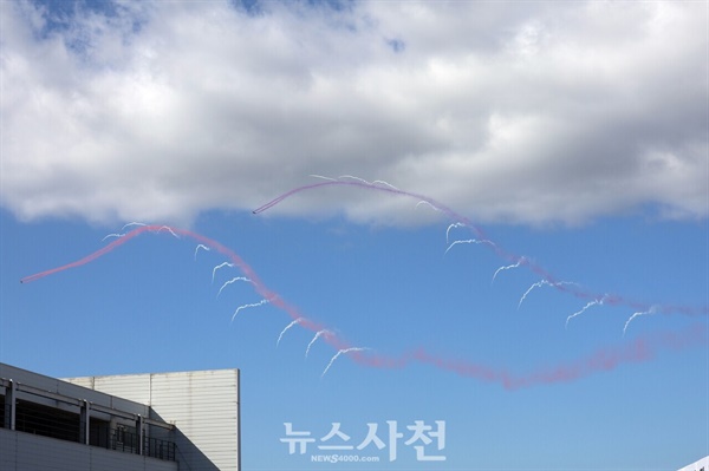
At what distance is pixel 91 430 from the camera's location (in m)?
72.9

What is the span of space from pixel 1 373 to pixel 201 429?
21.3 metres

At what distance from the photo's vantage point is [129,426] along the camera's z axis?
74250mm

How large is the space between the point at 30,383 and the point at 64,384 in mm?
3507

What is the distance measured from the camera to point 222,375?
78.5 meters

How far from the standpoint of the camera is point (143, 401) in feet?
257

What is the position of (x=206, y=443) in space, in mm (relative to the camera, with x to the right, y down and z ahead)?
(-10922, 15317, 77062)

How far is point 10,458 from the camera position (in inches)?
2189

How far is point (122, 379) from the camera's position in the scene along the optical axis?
78812 mm

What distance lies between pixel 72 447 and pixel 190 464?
16.3m

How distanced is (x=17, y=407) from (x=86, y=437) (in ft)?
15.5

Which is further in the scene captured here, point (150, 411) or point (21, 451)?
point (150, 411)

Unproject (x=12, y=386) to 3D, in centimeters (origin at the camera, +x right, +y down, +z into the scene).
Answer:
(-1930, 853, 5903)

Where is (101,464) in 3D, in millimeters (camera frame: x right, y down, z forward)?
(-15761, 14254, 65062)

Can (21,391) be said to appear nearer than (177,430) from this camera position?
Yes

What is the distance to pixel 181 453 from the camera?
7712 cm

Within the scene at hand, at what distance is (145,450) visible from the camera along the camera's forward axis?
75438 mm

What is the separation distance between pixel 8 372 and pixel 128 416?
13.9 m

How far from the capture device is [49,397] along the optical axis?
6334 cm

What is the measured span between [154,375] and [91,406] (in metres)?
10.5

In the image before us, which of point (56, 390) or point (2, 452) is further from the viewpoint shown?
point (56, 390)
